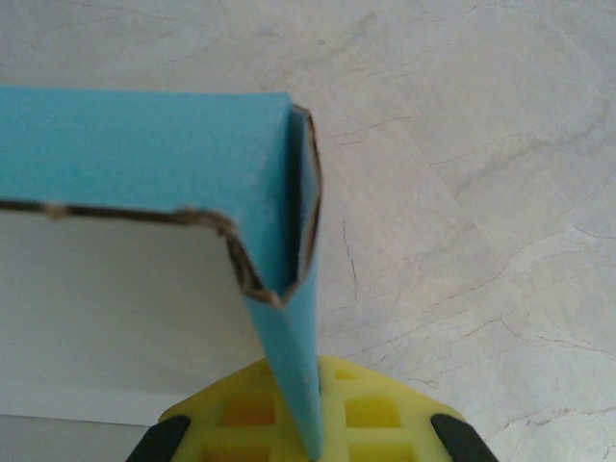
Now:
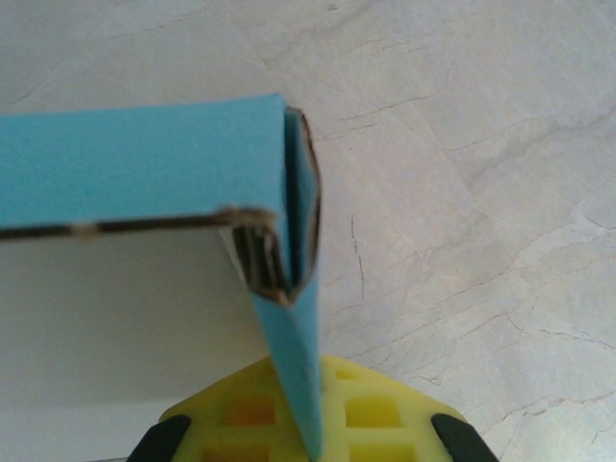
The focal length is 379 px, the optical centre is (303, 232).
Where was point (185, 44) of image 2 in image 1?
[193, 75]
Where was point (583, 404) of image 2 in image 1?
[591, 416]
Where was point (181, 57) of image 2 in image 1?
[189, 85]
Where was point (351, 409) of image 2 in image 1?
on the gripper
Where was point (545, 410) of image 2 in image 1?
[549, 420]
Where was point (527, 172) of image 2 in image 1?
[512, 184]
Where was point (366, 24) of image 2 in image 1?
[352, 55]
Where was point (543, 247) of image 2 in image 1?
[534, 255]
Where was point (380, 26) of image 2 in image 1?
[365, 57]
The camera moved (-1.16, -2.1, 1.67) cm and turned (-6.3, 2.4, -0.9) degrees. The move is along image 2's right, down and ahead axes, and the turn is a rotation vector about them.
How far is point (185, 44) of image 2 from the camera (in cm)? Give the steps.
Same point in image 1: (193, 75)
Lens distortion: small
With the camera's turn undone = (193, 75) rotated by (6.3, -2.4, 0.9) degrees = (172, 19)
Shift in y = 19 − 44 = -25 px
Pixels from centre = 19 − 232 = -213 px
Depth = (focal length × move down − pixels from centre × move ahead) / shift = (379 × (-2.1) − (-213) × 1.67) / (-25) = (-795.9 − (-355.71)) / (-25) = -440.19 / (-25) = 17.6 cm
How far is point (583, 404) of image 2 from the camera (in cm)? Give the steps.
Same point in image 1: (591, 416)
Lens distortion: small
With the camera's turn undone = (591, 416) rotated by (6.3, -2.4, 0.9) degrees = (552, 366)
Shift in y = 366 − 404 = -38 px
Pixels from centre = 366 − 232 = 134 px
Depth = (focal length × move down − pixels from centre × move ahead) / shift = (379 × (-2.1) − 134 × 1.67) / (-38) = (-795.9 − 223.78) / (-38) = -1019.68 / (-38) = 26.8 cm
